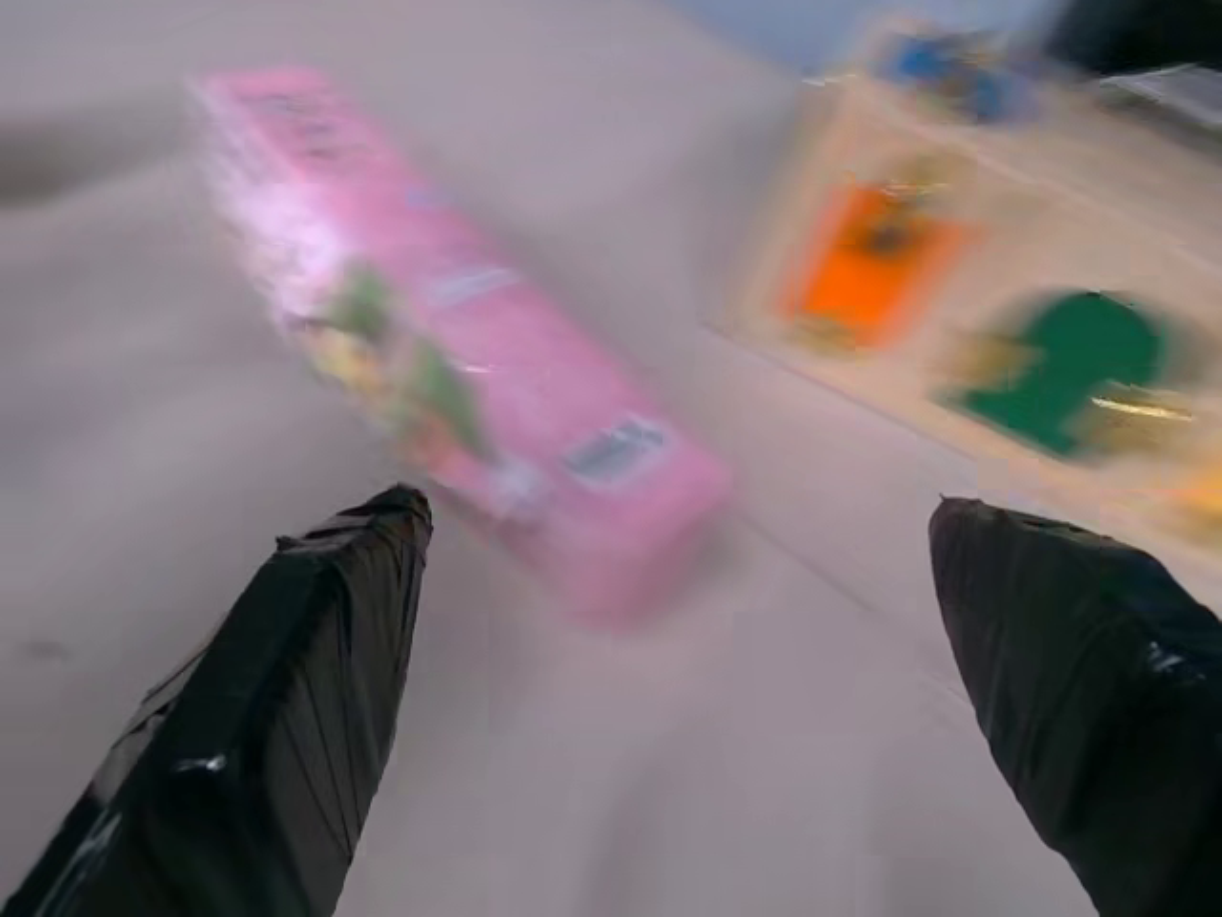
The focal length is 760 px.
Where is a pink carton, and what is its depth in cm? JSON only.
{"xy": [493, 396], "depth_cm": 22.5}
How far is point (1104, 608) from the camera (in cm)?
6.7
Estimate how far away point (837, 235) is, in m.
0.294
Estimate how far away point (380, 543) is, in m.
0.084
